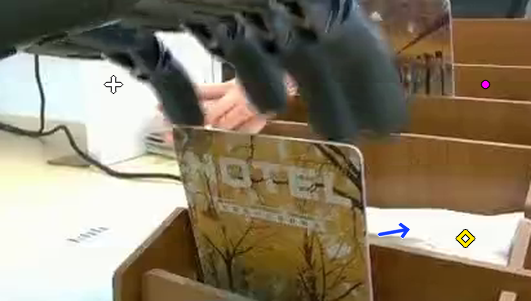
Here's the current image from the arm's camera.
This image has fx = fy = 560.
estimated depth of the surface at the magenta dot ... 20 centimetres
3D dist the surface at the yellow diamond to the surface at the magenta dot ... 7 centimetres
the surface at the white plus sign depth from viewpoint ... 57 centimetres
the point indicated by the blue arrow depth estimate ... 16 centimetres
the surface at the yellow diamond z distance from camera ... 14 centimetres
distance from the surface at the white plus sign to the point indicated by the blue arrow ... 47 centimetres
